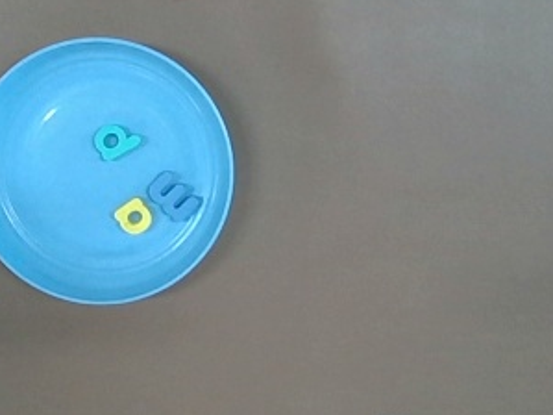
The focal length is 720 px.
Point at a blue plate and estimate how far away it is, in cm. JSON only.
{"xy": [100, 154], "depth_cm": 54.7}
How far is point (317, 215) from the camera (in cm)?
55.8
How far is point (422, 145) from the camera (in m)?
0.552
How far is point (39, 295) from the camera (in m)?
0.567
